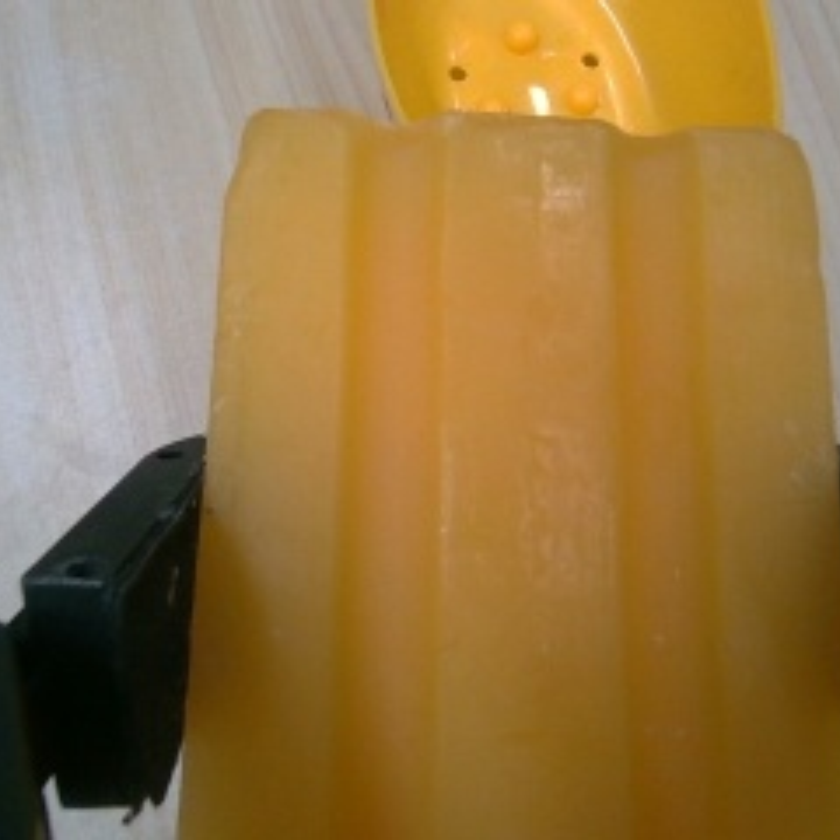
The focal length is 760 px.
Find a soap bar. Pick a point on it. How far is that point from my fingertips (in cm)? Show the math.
Where the fingertips would meet: pixel (493, 463), depth ≈ 11.2 cm
Soap bar: pixel (523, 631), depth ≈ 7.3 cm
Forward = object depth - fingertip depth = 7.3 - 11.2 = -3.9 cm
Right of the fingertips ≈ 0.0 cm
Down from the fingertips ≈ 1.4 cm
Distance = sqrt(forward^2 + right^2 + down^2) = sqrt((-3.9)^2 + 0.0^2 + 1.4^2) = 4.1 cm
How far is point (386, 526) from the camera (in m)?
0.08
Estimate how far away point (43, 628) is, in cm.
6.2
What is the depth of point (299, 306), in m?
0.08
